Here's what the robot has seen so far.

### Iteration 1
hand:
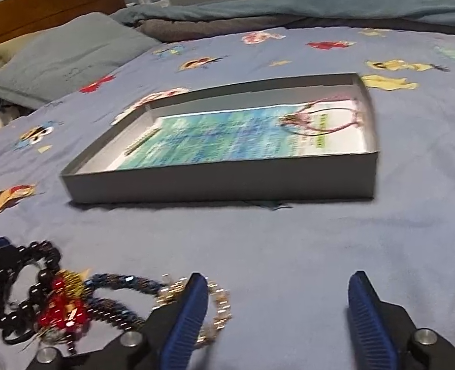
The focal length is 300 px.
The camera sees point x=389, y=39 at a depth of 70 cm.
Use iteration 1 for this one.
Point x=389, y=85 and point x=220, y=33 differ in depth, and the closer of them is point x=389, y=85.

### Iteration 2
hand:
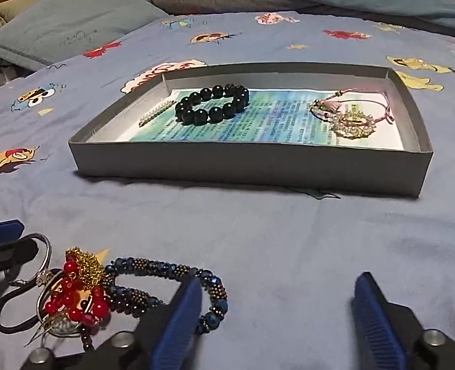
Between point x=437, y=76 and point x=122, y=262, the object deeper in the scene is point x=437, y=76.

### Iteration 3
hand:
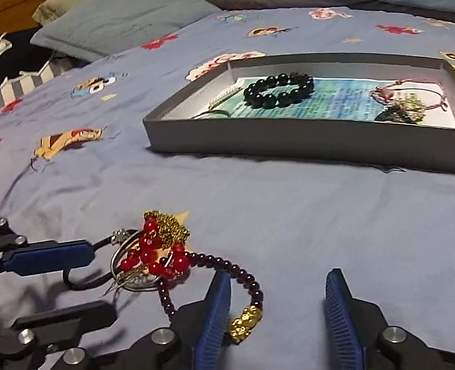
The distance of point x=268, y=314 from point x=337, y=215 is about 7 cm.
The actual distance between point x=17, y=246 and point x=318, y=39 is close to 63 cm.
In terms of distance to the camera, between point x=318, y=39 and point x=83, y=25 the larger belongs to point x=83, y=25.
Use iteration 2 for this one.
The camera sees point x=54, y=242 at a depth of 19 cm.

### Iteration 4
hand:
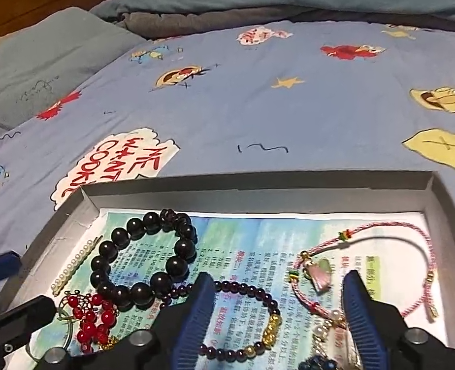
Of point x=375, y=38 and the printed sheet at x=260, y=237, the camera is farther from point x=375, y=38.
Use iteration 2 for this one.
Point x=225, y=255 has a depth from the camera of 16 cm.

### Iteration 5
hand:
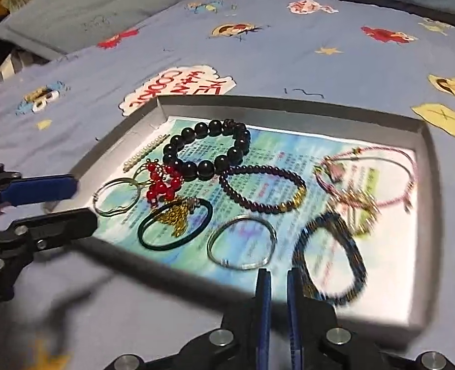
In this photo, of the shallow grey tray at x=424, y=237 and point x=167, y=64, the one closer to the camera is the shallow grey tray at x=424, y=237.
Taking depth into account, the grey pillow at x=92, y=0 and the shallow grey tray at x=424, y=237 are 104 cm apart.
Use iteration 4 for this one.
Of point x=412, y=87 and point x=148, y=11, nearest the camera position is point x=412, y=87.
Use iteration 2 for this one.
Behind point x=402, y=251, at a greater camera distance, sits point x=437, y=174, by 5 cm.
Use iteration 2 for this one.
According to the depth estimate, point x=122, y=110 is 33 cm from the camera.
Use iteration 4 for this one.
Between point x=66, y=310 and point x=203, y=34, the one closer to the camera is point x=66, y=310.
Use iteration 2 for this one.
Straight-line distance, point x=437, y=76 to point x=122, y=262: 51 cm.
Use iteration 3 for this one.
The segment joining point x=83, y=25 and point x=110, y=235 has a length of 91 cm.
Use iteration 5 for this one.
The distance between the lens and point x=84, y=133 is 37 cm.
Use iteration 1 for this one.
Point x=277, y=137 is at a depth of 29 cm.
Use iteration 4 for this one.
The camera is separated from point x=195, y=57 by 67 cm.
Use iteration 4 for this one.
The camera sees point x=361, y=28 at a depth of 69 cm.
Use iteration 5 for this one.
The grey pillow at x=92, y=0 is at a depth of 77 cm.
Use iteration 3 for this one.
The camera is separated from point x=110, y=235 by 20 cm.
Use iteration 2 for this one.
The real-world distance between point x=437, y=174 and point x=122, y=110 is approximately 32 cm.
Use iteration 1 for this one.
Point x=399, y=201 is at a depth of 18 cm.
